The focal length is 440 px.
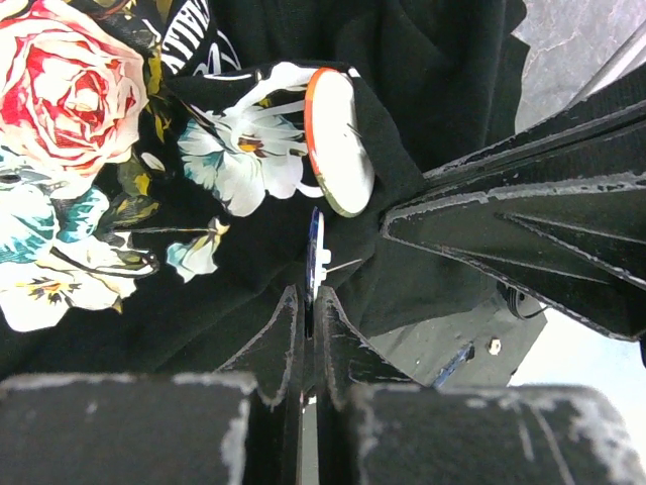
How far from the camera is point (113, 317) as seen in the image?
161 millimetres

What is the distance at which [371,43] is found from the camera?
0.200m

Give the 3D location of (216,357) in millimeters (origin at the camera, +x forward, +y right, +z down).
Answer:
(185, -46, 49)

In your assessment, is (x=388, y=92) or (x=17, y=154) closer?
(x=17, y=154)

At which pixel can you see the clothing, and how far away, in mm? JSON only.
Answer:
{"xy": [448, 61], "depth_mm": 199}

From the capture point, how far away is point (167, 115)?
173 mm

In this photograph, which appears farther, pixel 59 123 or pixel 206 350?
pixel 206 350

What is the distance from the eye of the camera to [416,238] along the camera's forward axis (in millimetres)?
141

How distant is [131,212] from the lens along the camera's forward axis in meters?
0.164

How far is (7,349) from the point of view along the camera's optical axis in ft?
0.474

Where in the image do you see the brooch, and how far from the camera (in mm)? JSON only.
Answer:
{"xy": [339, 141], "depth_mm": 123}

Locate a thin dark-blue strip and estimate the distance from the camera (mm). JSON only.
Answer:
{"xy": [317, 253], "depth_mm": 129}

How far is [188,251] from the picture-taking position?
6.86 inches

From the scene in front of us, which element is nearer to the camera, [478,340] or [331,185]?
[331,185]

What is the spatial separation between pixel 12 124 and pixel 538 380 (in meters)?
0.354

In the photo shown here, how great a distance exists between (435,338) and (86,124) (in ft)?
0.702

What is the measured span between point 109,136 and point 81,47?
0.032 m

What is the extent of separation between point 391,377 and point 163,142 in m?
0.139

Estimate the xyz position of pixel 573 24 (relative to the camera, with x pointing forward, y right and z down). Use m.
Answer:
(0.359, 0.207, -0.179)

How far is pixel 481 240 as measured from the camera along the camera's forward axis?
13.3cm
